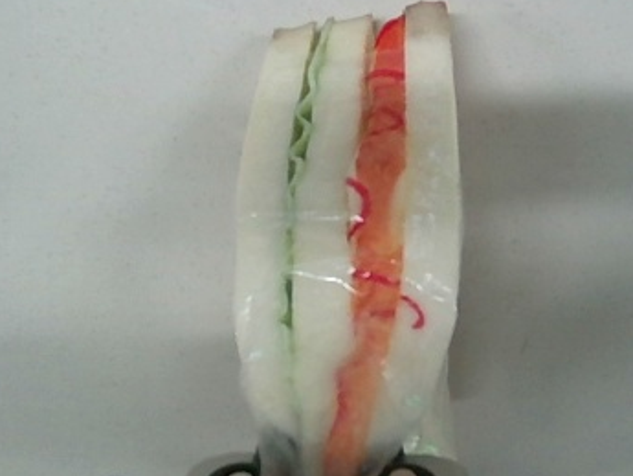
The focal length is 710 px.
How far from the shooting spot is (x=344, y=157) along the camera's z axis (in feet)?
0.51

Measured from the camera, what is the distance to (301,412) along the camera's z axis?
133mm

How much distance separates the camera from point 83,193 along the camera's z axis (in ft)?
0.73

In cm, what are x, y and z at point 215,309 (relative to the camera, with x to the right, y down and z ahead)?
(-3.1, 2.2, 23.1)

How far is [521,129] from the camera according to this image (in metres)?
0.20

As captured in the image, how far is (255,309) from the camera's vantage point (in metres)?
0.14

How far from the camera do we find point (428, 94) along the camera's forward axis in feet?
0.54

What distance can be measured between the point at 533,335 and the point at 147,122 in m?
0.14

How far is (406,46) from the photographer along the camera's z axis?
18.0 centimetres

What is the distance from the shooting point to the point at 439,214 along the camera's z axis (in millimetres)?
145

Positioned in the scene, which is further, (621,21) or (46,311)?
(46,311)

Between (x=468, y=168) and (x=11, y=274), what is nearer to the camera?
(x=468, y=168)

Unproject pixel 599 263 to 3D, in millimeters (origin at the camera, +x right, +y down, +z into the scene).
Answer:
(87, 8, 212)

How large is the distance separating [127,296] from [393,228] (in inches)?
4.63

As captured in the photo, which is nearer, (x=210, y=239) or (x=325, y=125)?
(x=325, y=125)

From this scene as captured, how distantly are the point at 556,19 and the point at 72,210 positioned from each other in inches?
6.08

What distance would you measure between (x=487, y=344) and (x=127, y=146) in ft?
0.41
